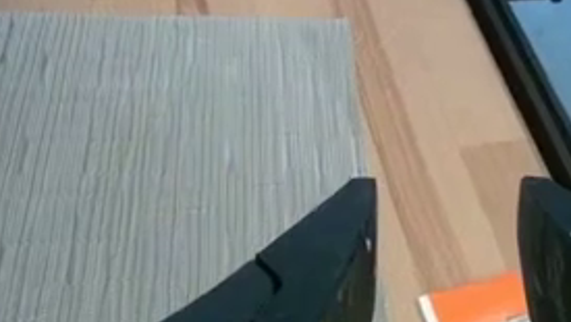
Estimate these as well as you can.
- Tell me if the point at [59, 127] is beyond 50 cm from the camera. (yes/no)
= No
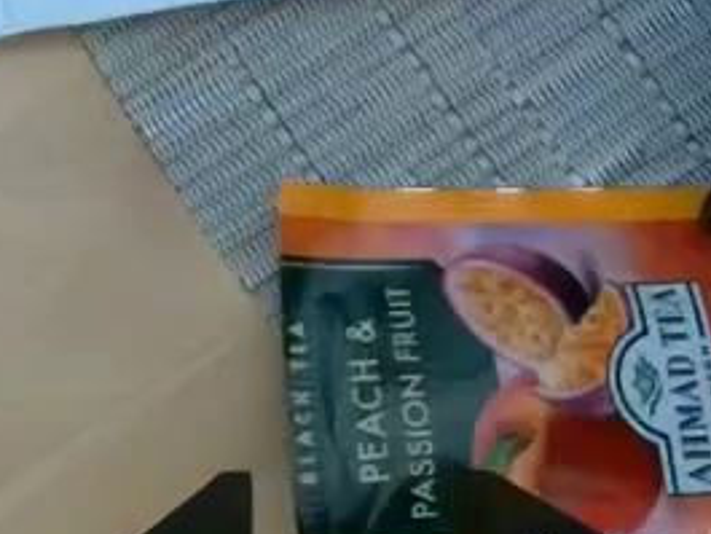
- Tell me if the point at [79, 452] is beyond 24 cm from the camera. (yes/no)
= No
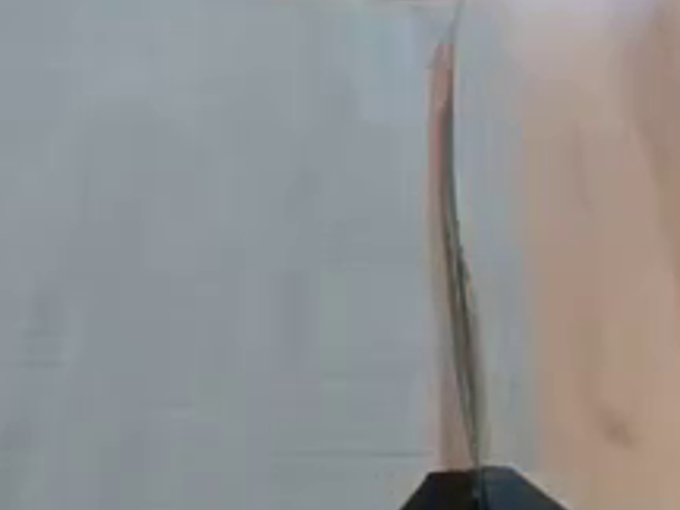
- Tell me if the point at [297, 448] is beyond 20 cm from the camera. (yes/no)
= Yes
